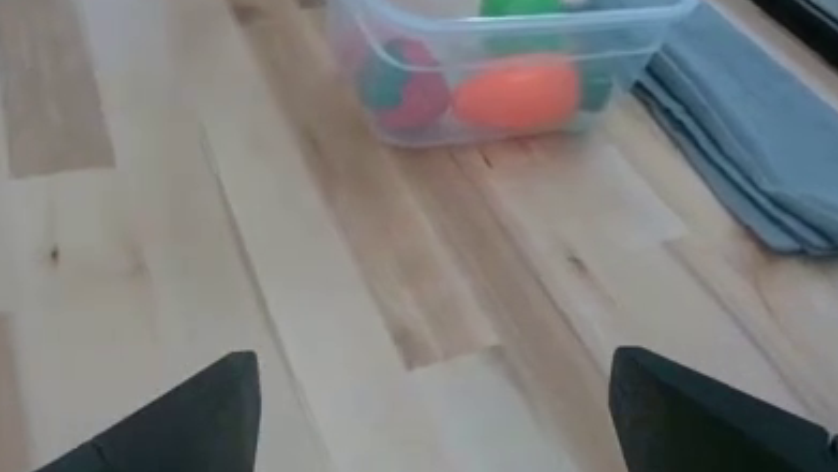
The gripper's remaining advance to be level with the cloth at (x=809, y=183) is 27 centimeters.
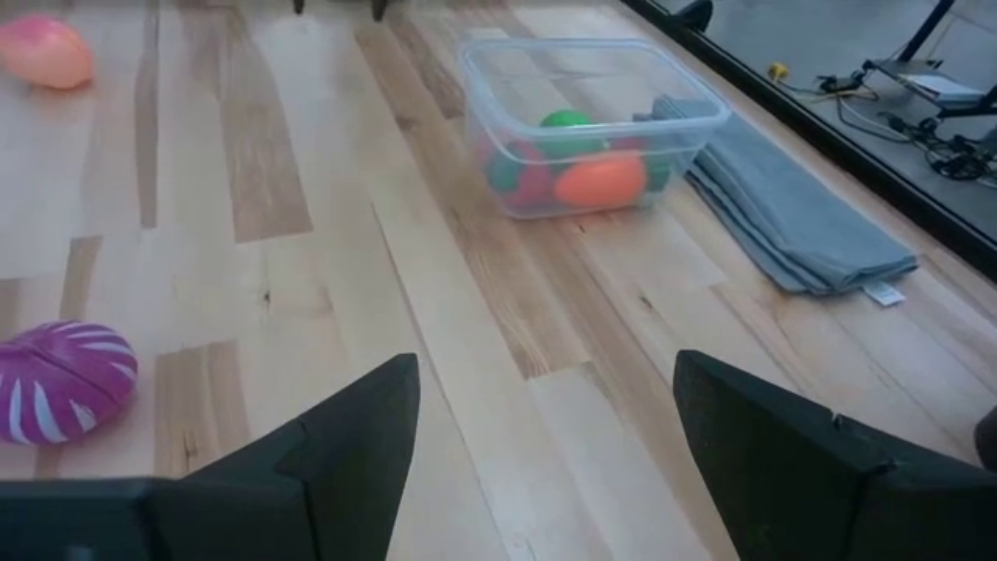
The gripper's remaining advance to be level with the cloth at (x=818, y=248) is 27 centimeters.
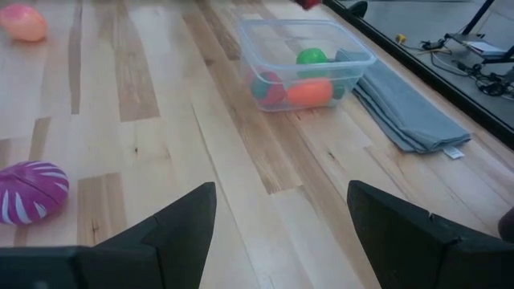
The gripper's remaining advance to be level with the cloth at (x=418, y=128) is 27 centimeters.
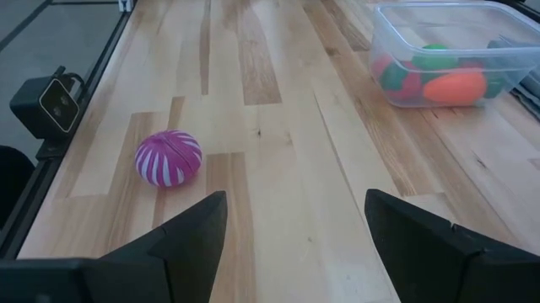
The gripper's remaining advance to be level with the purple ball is 12 centimeters.
